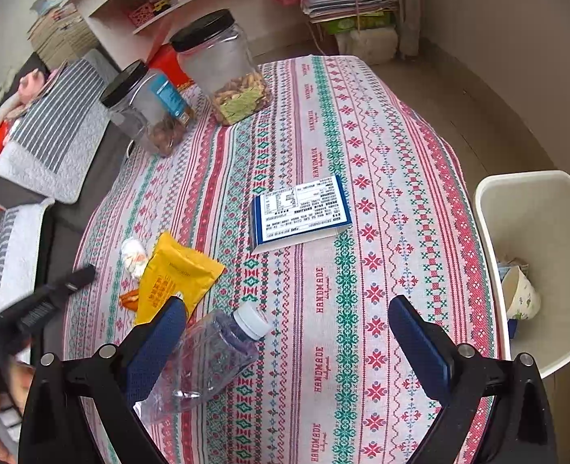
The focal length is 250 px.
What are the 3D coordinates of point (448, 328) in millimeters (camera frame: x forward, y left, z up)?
(171, -141, -84)

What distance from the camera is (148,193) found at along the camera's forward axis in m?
0.359

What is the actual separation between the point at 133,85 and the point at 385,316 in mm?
423

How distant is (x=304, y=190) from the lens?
0.812 ft

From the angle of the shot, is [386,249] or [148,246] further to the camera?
[148,246]

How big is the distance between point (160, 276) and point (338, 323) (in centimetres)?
18.5

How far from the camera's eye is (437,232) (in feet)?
0.678

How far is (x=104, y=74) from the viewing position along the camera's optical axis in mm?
690

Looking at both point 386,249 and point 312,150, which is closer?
point 386,249

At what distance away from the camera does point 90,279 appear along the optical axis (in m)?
0.170

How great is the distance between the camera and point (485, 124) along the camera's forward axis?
0.514 metres

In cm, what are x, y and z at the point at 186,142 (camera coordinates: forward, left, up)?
(37.2, 16.4, 14.7)

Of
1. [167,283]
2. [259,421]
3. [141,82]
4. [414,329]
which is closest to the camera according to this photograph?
[414,329]

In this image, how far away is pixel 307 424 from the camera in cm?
16.9

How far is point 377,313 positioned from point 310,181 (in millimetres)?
156

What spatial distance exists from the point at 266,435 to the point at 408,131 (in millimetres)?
365

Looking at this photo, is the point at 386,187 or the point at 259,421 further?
the point at 386,187

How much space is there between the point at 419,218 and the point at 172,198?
1.035 ft

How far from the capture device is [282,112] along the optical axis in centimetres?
33.6

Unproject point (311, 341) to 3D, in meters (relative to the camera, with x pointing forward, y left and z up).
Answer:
(0.204, -0.023, -0.096)

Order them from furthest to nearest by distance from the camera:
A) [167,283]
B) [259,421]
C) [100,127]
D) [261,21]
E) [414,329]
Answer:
[261,21]
[100,127]
[167,283]
[259,421]
[414,329]

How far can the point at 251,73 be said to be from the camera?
309 millimetres

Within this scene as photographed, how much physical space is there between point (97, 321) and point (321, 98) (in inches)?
18.59
